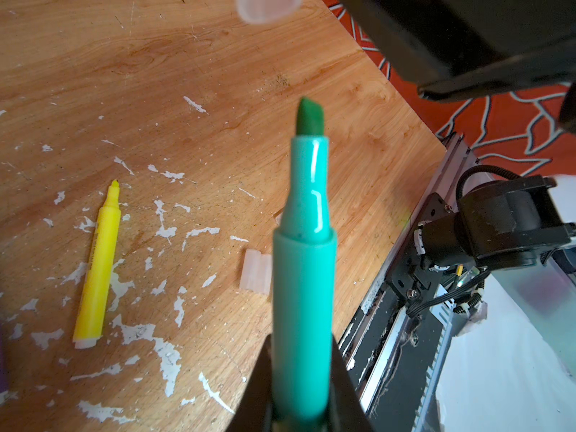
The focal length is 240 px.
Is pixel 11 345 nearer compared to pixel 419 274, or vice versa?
pixel 11 345

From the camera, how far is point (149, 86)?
0.268 meters

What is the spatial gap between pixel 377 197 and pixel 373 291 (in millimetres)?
127

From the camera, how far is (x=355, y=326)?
280 millimetres

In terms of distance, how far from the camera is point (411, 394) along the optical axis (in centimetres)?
27.7

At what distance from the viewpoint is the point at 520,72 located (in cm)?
5.7

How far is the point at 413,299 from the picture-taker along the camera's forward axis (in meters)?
0.312

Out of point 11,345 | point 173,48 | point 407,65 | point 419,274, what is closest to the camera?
point 407,65

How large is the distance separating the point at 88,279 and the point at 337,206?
0.259 meters

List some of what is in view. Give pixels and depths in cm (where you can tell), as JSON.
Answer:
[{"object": "uncapped yellow marker pen", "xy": [98, 265], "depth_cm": 19.1}, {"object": "slim green plastic marker pen", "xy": [304, 269]}]

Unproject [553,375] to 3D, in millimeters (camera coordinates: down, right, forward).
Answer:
(243, 433, 390)

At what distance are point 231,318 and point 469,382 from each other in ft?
1.055

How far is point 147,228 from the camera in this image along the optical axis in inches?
8.83

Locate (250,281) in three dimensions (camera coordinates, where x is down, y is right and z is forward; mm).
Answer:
(59, -36, 236)

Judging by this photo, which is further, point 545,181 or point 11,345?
point 545,181

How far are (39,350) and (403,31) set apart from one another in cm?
26.7

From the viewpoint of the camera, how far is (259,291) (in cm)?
24.1

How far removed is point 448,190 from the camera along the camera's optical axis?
0.435 meters
